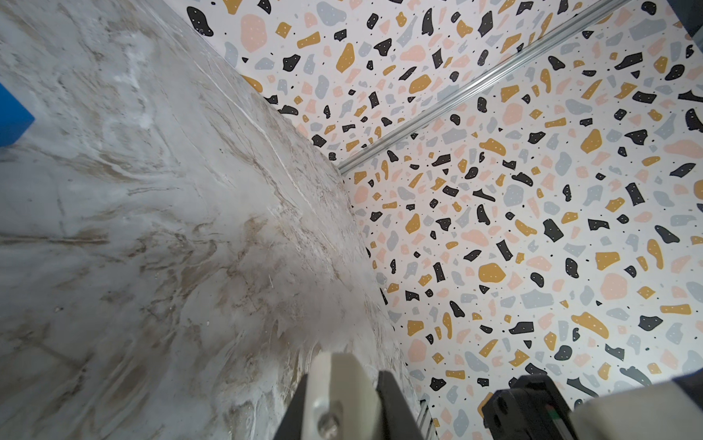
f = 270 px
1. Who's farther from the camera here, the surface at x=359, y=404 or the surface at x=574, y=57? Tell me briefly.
The surface at x=574, y=57 is the more distant one.
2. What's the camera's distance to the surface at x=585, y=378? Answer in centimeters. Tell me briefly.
Its depth is about 63.3 centimeters.
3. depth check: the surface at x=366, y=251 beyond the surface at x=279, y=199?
Yes.
